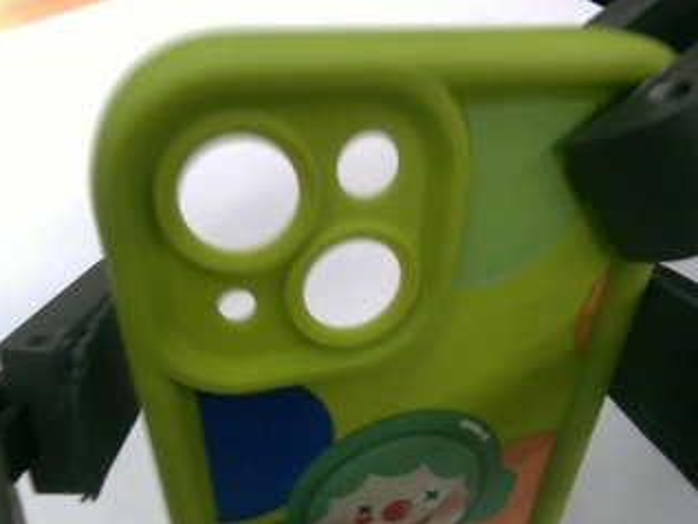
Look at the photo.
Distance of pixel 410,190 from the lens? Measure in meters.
Depth: 0.059 m.
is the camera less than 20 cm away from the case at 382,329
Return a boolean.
true
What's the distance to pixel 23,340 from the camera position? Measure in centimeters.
It's 6.2 cm away.
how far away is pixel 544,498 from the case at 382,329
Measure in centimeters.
About 5.8 cm apart.
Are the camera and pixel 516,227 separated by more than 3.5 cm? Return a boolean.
true
